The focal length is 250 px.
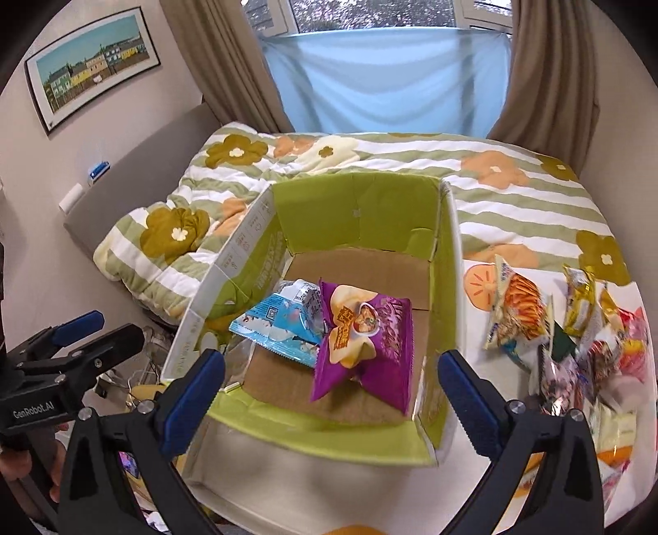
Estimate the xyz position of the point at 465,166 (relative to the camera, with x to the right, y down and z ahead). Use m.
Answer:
(0.521, -0.433, 0.787)

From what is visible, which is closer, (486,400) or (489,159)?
(486,400)

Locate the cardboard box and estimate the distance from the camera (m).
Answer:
(357, 206), 0.343 m

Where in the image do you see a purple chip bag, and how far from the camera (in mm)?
(366,338), 211 mm

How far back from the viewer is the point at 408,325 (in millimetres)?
253

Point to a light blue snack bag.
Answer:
(279,325)

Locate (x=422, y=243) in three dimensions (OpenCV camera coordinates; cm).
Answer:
(13.2, -5.1, 33.8)

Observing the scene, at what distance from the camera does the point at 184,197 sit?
2.944 feet

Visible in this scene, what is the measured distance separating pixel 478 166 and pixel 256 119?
121.0 cm

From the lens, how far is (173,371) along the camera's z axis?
0.678 ft

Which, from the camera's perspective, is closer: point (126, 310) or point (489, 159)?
point (489, 159)

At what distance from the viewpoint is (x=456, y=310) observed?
0.591ft

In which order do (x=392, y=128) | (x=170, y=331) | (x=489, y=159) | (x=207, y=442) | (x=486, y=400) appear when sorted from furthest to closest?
(x=392, y=128) → (x=170, y=331) → (x=489, y=159) → (x=207, y=442) → (x=486, y=400)

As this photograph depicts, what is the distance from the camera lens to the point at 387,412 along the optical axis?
243 millimetres

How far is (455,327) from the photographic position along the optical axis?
6.79 inches

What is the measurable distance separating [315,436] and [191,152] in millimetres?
1398

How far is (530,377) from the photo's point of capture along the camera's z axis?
0.214 meters

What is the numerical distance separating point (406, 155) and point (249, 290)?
2.871 ft

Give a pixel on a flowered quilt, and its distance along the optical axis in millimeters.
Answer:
(370, 165), 905 millimeters

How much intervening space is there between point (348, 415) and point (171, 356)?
0.197 metres

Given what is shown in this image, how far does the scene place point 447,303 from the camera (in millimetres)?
216

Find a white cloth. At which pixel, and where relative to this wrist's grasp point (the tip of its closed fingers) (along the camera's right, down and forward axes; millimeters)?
[485, 371], offset (186, 72, 116)
